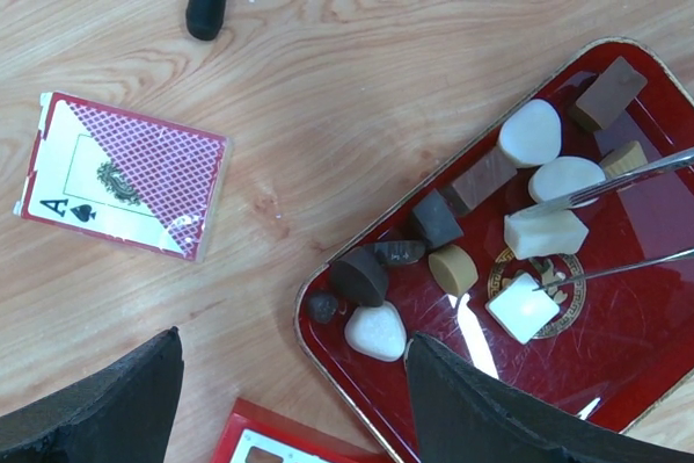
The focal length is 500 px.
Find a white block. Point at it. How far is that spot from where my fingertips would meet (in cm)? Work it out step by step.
Where the fingertips would meet: at (293, 341), depth: about 14.9 cm
White block: at (545, 232), depth: about 25.8 cm
Ahead = object depth - fingertip depth = 25.8 - 14.9 = 10.9 cm
Right of the fingertips: about 12.9 cm
Down from the fingertips: about -4.3 cm
Straight-line distance = sqrt(ahead^2 + right^2 + down^2) = sqrt(10.9^2 + 12.9^2 + (-4.3)^2) = 17.4 cm
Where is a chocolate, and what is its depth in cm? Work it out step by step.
Location: (377, 331)
Edge pixels: (347, 340), (404, 328)
Size in the image = sqrt((404 - 347)^2 + (340 - 328)^2) = 58 px
Actual size: about 3.1 cm
Distance from the camera = focal length * actual size / size in the image = 500 * 3.1 / 58 = 26.7 cm
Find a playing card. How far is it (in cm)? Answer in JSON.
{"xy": [123, 174], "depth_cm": 24.8}
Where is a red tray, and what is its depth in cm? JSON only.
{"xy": [680, 337], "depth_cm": 27.5}
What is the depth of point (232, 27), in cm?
27.1
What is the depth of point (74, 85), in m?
0.27
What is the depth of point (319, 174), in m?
0.27
